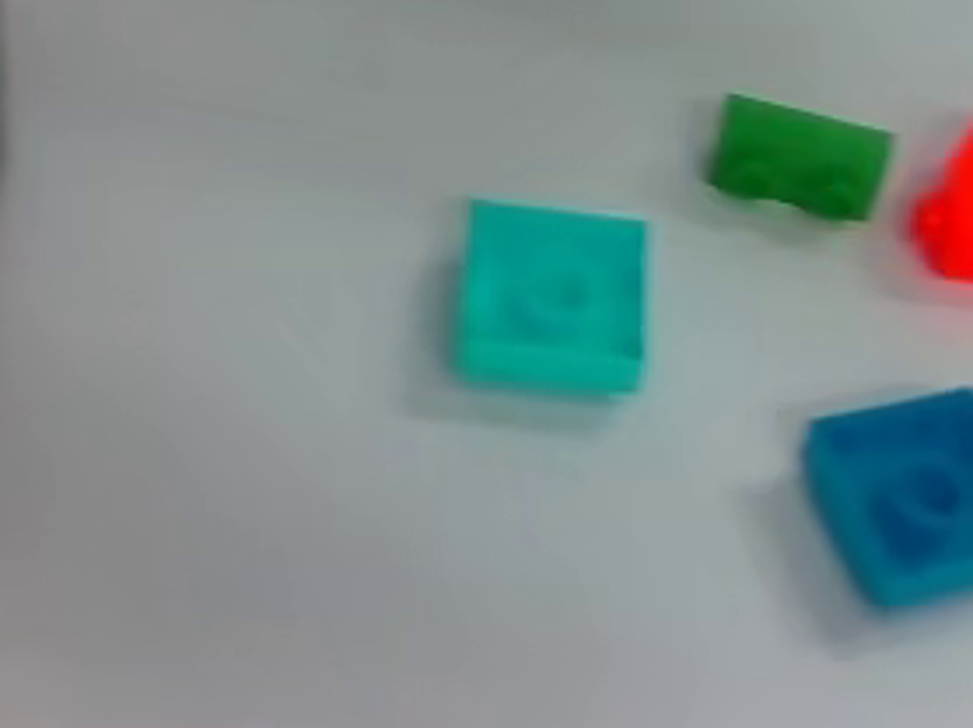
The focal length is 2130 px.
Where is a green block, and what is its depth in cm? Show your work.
Position in the image: (799, 159)
Edges: (719, 141), (878, 181)
Span in the image = √((878 - 719)² + (181 - 141)²) = 164 px
Physical span ≈ 3.0 cm
Distance from the camera = focal length · physical span / span in the image = 2130 · 3.0 / 164 = 39.0 cm
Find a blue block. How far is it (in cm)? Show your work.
Position in the image: (932, 512)
Edges: (901, 403), (956, 591)
Span in the image = √((956 - 901)² + (591 - 403)²) = 196 px
Physical span ≈ 3.3 cm
Distance from the camera = focal length · physical span / span in the image = 2130 · 3.3 / 196 = 35.9 cm
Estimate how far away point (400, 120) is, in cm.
39.1
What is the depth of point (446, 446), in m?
0.346
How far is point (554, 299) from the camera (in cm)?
35.7
